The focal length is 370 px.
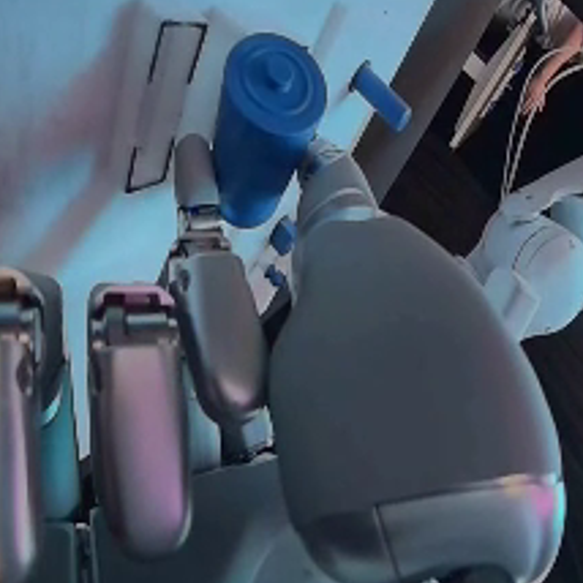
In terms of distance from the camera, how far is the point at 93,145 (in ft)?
0.37

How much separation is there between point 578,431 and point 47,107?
7.735 ft

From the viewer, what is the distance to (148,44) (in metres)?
0.09

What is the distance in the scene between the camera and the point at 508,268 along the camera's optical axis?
0.961ft

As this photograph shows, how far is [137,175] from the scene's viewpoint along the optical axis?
0.413 ft

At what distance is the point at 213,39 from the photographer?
109 millimetres

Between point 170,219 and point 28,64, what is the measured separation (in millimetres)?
108

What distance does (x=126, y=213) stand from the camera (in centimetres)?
15.1

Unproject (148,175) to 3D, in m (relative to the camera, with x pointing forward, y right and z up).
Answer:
(0.130, -0.055, 0.035)

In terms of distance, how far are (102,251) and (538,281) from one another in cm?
32.3

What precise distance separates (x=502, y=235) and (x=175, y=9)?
327 millimetres

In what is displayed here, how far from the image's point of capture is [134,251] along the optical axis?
17.4 cm

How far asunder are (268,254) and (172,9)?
0.24 meters

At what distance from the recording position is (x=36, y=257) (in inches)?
4.78

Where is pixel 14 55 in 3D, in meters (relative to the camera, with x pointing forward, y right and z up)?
(0.071, -0.073, 0.048)

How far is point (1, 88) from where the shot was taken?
0.239 feet

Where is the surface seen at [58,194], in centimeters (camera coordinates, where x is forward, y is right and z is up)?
(11.3, -8.3, 2.6)
